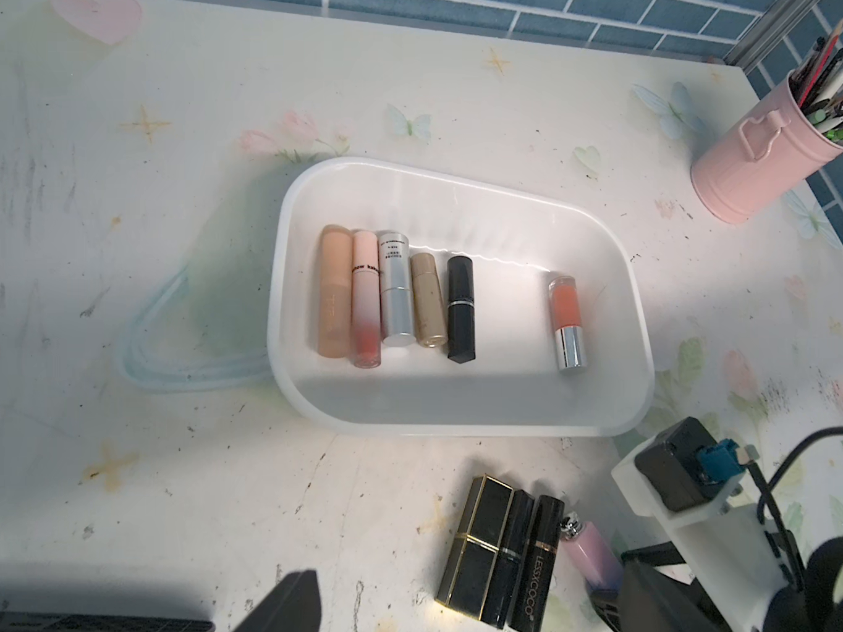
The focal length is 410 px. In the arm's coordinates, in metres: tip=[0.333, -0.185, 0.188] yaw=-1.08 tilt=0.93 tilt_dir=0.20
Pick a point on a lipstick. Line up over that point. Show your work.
Lipstick: pixel (550, 507)
Where the gripper would land: (360, 546)
Error right in the image ≈ 0.124 m
Error up in the image ≈ 0.021 m
Image right, in the arm's axes = (cos(yaw), sin(yaw)) = (cos(-1.08), sin(-1.08)) = (0.471, -0.882)
Image up, in the arm's axes = (-sin(yaw), cos(yaw)) = (0.882, 0.471)
Move = error right × image right + error up × image up = 0.124 × (0.471, -0.882) + 0.021 × (0.882, 0.471) = (0.077, -0.099) m
Goal = tip + move = (0.333, -0.185) + (0.077, -0.099) = (0.410, -0.284) m
Distance to move = √(0.077² + (-0.099)²) = 0.125 m
Lined up already (within 0.02 m)? 0.125 ≥ 0.02, so no
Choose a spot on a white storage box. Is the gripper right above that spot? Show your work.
White storage box: pixel (525, 237)
Where the gripper would land: (360, 546)
Error right in the image ≈ 0.106 m
Error up in the image ≈ 0.213 m
Image right, in the arm's axes = (cos(yaw), sin(yaw)) = (cos(-1.08), sin(-1.08)) = (0.471, -0.882)
Image up, in the arm's axes = (-sin(yaw), cos(yaw)) = (0.882, 0.471)
Move = error right × image right + error up × image up = 0.106 × (0.471, -0.882) + 0.213 × (0.882, 0.471) = (0.238, 0.007) m
Goal = tip + move = (0.333, -0.185) + (0.238, 0.007) = (0.571, -0.178) m
Distance to move = √(0.238² + 0.007²) = 0.238 m
Lined up (within 0.02 m)? 0.238 ≥ 0.02, so no
